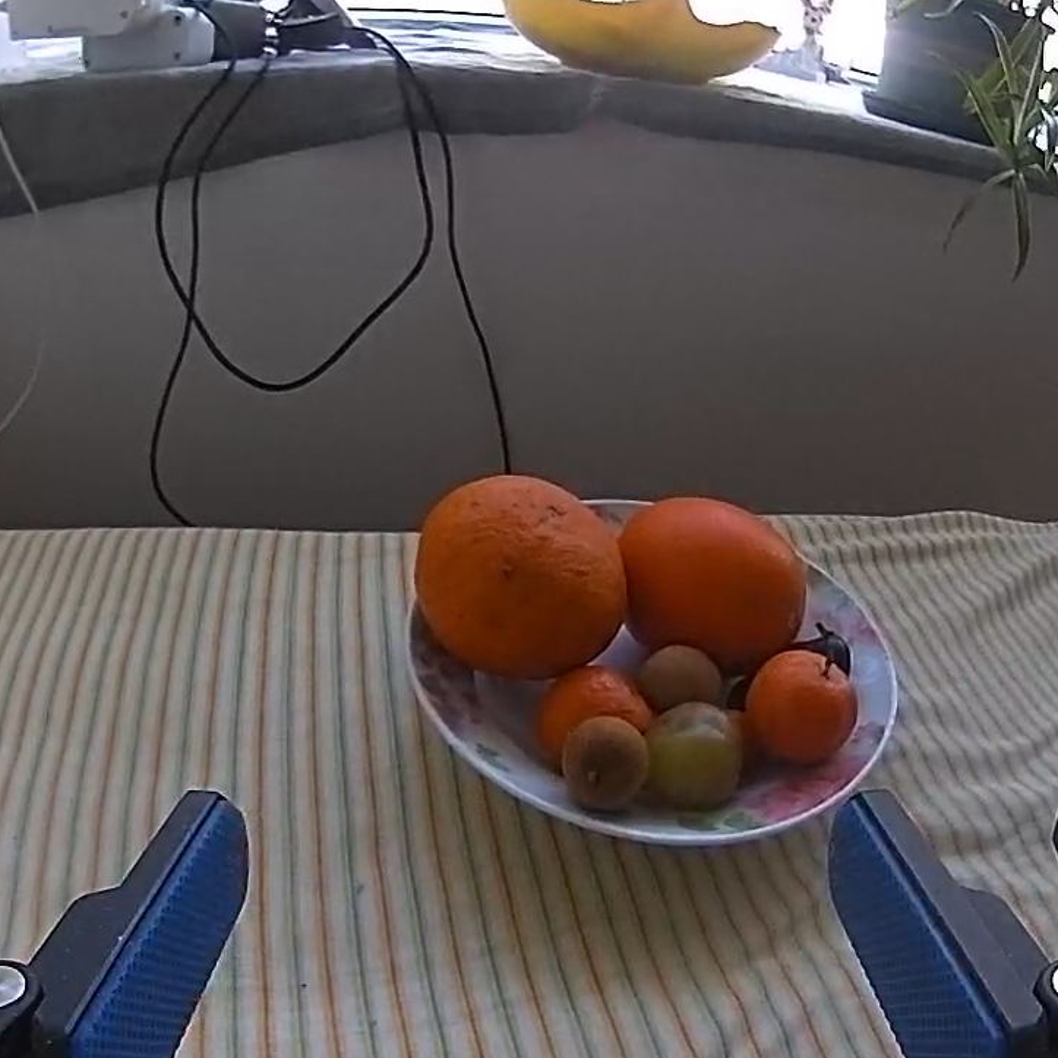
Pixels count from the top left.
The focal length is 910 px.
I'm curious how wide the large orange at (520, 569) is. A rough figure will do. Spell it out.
seven centimetres

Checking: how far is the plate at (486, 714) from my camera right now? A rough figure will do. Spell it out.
thirty centimetres

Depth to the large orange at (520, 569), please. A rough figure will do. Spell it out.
twenty-eight centimetres

